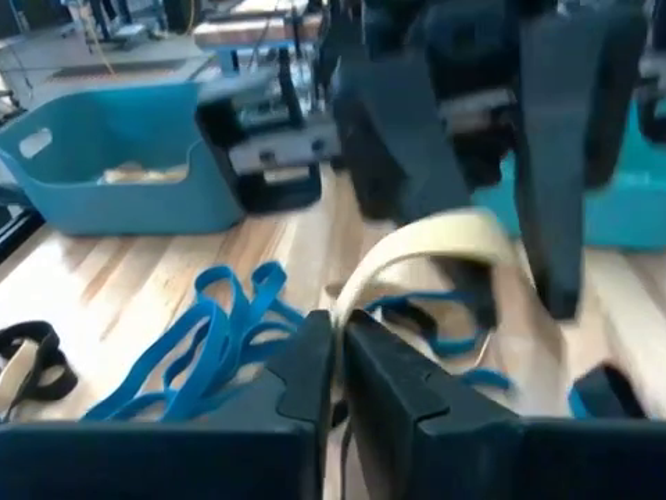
- In this image, which is closer: the surface at x=665, y=27 or the surface at x=638, y=282?
- Pretty sure it's the surface at x=665, y=27.
- In this image, which is closer: the surface at x=79, y=253 or the surface at x=3, y=120?
- Pretty sure it's the surface at x=79, y=253.
- In this image, which is closer: the surface at x=393, y=478 or the surface at x=140, y=240?
- Pretty sure it's the surface at x=393, y=478.
- The surface at x=24, y=393 closer than 26 inches to the lens? Reply YES or NO.
- YES
- Estimate, in the real 3D scene, the distance from the surface at x=393, y=478 to the surface at x=638, y=282. [inches]
- That's roughly 16.3 inches.
- If you stretched a string from the surface at x=79, y=253 straight to the surface at x=3, y=120, how long would it be, in inches?
- Best guess: 158.9 inches.
- Straight-line distance, the surface at x=140, y=240 to the surface at x=24, y=393, in inches?
- approx 8.5 inches
